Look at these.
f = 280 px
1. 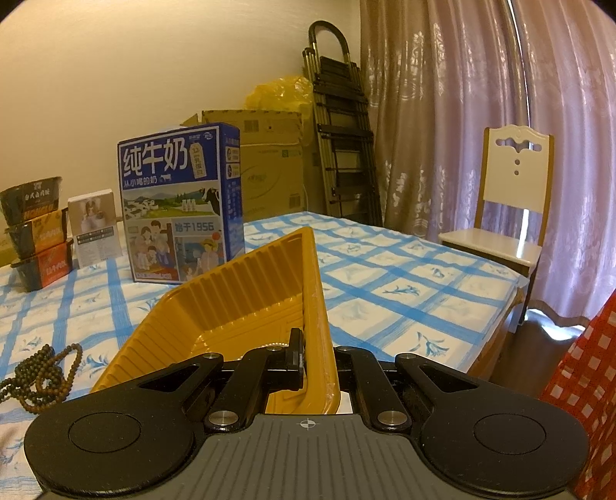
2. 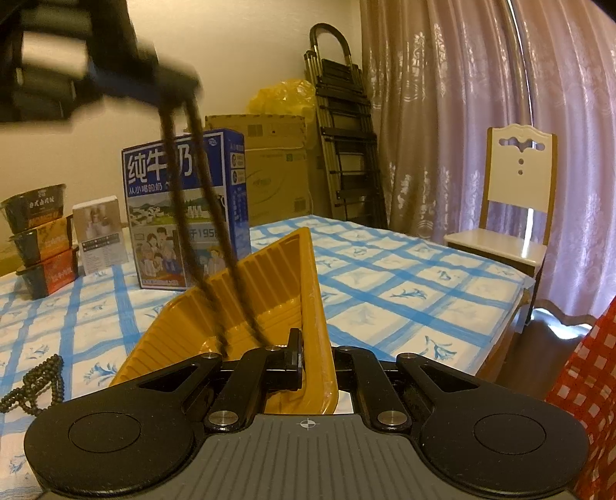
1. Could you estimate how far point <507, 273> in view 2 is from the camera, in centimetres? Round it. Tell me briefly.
Depth: 50 centimetres.
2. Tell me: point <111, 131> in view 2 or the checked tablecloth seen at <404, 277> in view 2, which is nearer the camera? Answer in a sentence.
The closer one is the checked tablecloth seen at <404, 277> in view 2.
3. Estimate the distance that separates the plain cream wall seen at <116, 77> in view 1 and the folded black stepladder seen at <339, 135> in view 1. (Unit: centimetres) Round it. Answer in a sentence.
I'd say 129 centimetres.
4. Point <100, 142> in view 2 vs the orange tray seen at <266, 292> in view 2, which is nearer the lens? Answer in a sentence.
That would be the orange tray seen at <266, 292> in view 2.
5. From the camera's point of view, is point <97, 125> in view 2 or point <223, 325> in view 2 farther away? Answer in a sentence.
It would be point <97, 125> in view 2.
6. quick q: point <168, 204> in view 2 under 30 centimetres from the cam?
no
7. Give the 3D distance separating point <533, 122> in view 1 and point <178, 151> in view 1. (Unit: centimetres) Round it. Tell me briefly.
approx 146 centimetres
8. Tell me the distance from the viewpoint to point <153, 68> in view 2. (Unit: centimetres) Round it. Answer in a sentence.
It's about 8 centimetres away.
